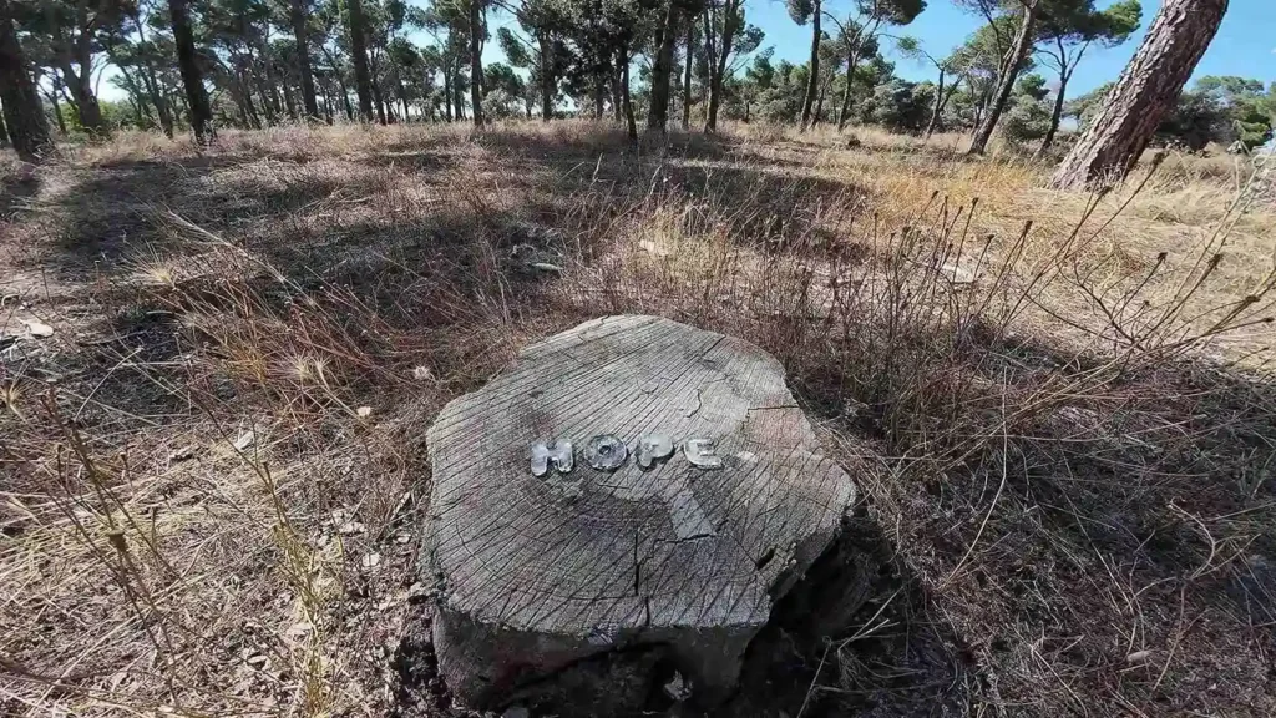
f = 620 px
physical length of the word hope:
19 centimetres
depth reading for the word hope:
62 centimetres
